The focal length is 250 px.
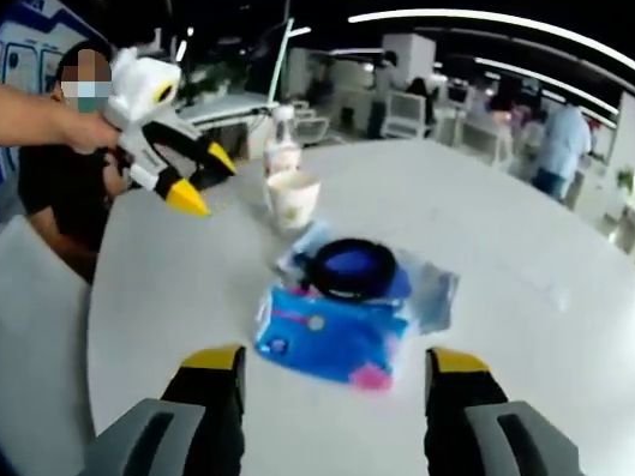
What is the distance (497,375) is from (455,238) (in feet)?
0.819

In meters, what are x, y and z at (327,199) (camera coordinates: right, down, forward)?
(0.018, -0.072, 0.474)

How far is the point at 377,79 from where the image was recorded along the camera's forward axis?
3037 millimetres

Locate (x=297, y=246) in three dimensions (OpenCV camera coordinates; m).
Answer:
(-0.026, 0.011, 0.330)

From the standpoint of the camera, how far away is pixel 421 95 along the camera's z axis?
88.94 inches

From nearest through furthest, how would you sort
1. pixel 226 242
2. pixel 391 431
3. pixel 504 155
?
pixel 391 431 → pixel 226 242 → pixel 504 155

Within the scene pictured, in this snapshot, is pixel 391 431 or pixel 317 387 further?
pixel 317 387

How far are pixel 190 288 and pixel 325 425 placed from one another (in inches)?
8.66

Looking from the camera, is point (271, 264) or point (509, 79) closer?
point (271, 264)

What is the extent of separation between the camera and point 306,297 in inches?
8.98

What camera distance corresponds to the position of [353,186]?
0.524 metres

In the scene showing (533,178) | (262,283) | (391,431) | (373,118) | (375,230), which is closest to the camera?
(391,431)

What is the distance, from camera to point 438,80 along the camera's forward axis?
9.314 feet

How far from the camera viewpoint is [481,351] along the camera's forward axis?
21.2cm

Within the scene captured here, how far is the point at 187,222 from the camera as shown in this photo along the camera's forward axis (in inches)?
15.82

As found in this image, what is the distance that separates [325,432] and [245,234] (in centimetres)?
29.3

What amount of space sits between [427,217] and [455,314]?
0.222m

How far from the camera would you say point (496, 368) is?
0.631 feet

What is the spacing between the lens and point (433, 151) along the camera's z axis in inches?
32.29

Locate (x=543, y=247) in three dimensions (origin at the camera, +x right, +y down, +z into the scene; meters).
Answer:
(0.454, 0.020, 0.364)

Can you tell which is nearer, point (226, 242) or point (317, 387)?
point (317, 387)

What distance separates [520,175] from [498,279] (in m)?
2.672

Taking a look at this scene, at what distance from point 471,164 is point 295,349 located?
84.1 centimetres
